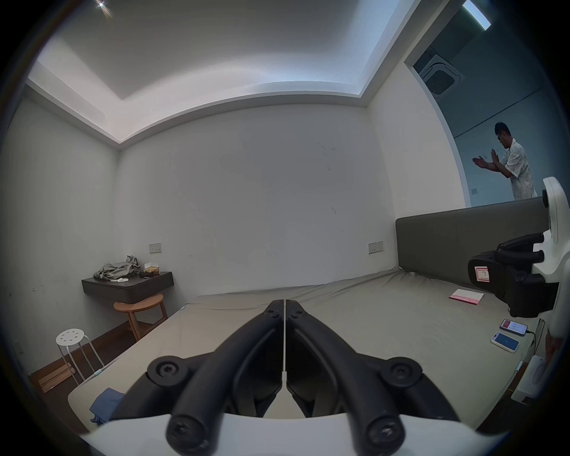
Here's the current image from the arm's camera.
<question>Camera distance of the spot at pixel column 282, row 292, in feet?</question>
<answer>Close to 4.3 ft.</answer>
<question>Tell me how far into the scene the spot at pixel column 198, row 182 sits, measured from the camera. In feet, please.</question>
<answer>Its depth is about 4.7 ft.</answer>
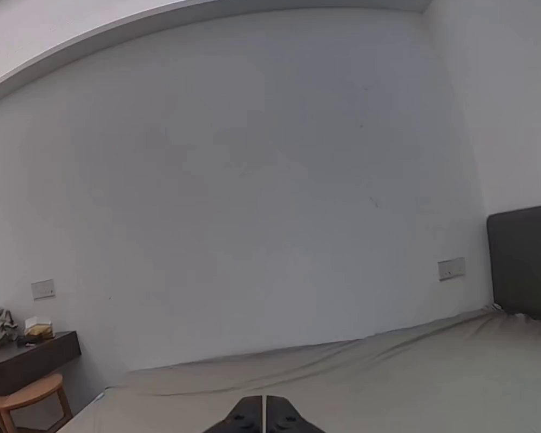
<question>Camera distance of the spot at pixel column 365, row 348, in feet?</question>
<answer>Close to 3.9 ft.</answer>
<question>Tell me how far into the scene the spot at pixel column 128, row 383 sits, measured from the camera. In feet, please.</question>
<answer>Its depth is about 3.7 ft.</answer>
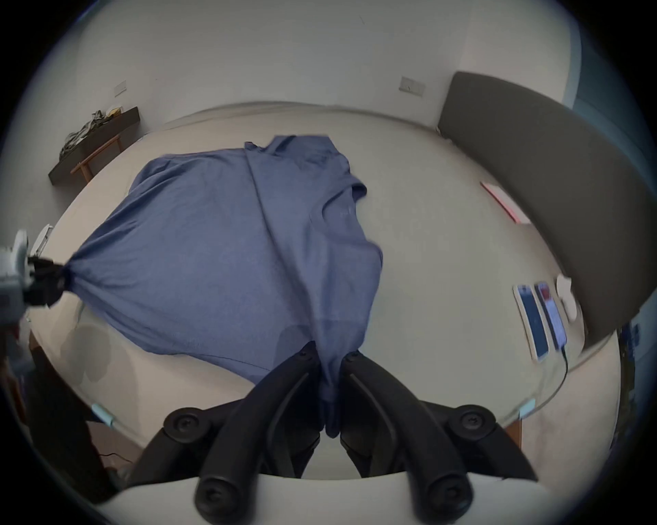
<question>Camera distance of the spot at pixel column 261, row 169, in feet?</question>
<answer>Close to 1.1 ft.</answer>
<question>Tell me how far into the scene the spot at pixel column 383, row 241 sits, measured from the camera. In feet, please.</question>
<answer>Its depth is about 0.9 ft.</answer>
